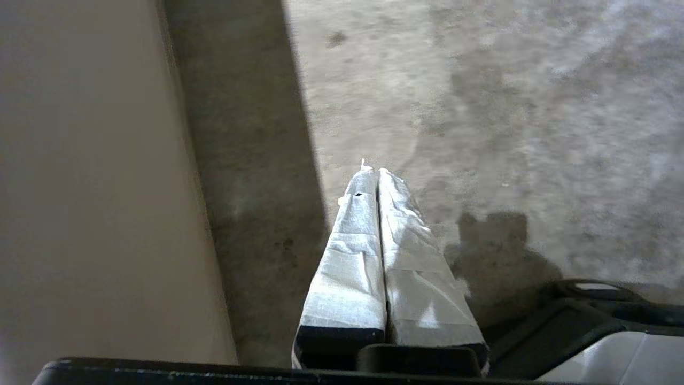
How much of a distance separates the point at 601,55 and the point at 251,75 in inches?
21.20

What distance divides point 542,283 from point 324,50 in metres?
0.51

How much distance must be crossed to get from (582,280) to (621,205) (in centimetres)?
13.2

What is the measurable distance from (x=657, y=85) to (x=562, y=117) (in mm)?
144

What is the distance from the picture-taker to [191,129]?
0.56m

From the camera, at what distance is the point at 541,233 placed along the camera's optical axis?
1.790 feet

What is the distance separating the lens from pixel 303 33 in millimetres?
541

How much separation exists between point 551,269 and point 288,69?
0.53 m

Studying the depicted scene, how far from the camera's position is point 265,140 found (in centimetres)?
55.6

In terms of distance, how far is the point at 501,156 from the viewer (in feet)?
1.77

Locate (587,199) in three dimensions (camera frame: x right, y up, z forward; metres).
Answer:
(0.384, -0.002, 0.537)

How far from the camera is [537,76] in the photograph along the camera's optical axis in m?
0.53

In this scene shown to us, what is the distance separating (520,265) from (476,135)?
22.1cm

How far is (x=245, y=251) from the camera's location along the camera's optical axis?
1.874 ft

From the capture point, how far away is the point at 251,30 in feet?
1.79

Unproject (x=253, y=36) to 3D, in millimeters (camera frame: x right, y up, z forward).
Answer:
(-141, 256, 545)

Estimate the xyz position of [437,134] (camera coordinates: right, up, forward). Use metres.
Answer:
(0.149, 0.099, 0.541)

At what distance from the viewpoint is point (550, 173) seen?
53.7 cm
